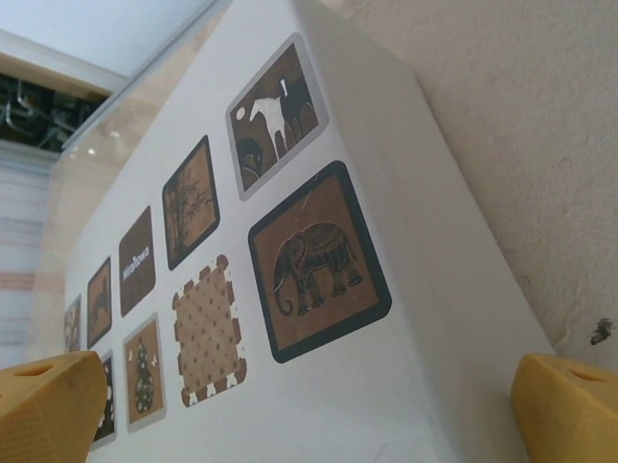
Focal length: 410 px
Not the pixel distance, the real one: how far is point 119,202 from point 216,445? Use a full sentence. distance from point 119,202 to point 216,445 is roughly 13.8 cm
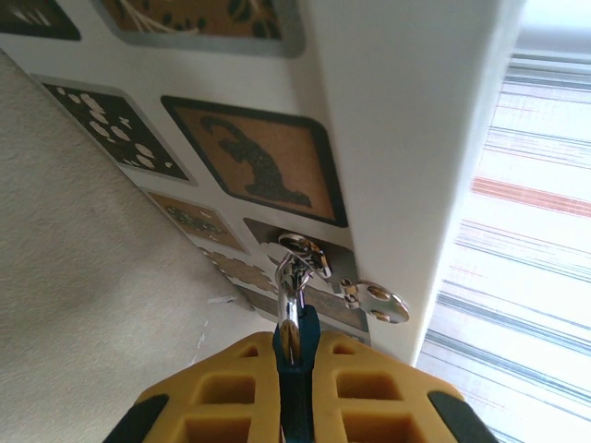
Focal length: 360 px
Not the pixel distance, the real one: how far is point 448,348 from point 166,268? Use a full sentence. distance from point 448,348 to point 166,268 is roughly 65.0 cm
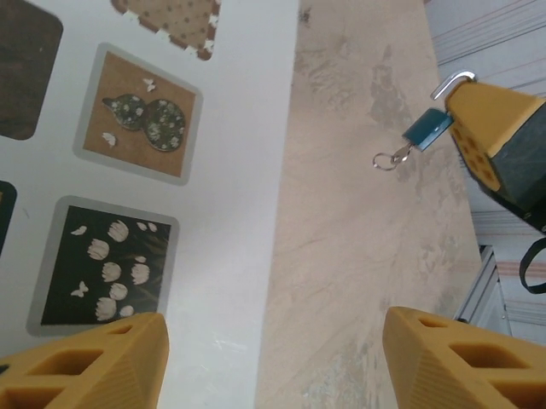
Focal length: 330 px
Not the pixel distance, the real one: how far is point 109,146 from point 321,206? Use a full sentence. distance from point 109,146 to point 321,206 is roughly 22.3 cm
